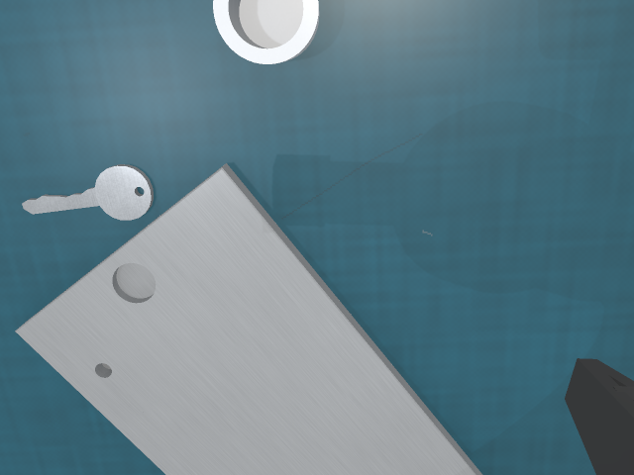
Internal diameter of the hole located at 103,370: 8mm
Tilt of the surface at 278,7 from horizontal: 0 degrees
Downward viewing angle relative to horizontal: 71 degrees
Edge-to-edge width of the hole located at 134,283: 19mm
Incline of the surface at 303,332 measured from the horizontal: 0 degrees
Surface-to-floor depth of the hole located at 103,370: 7mm
